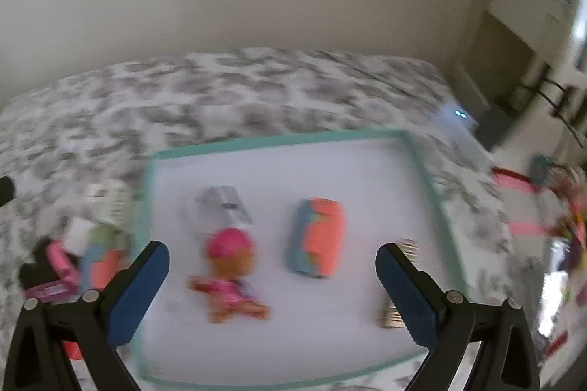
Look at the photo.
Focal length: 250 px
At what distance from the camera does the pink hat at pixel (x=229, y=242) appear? Approximately 19.0 cm
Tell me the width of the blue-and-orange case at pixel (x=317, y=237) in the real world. Approximately 4.7 cm
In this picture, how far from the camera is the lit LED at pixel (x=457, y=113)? Approximately 28.4 cm
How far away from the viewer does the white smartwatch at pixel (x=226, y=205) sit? Approximately 21.4 cm
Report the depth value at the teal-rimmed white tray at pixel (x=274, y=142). Approximately 26.7 cm
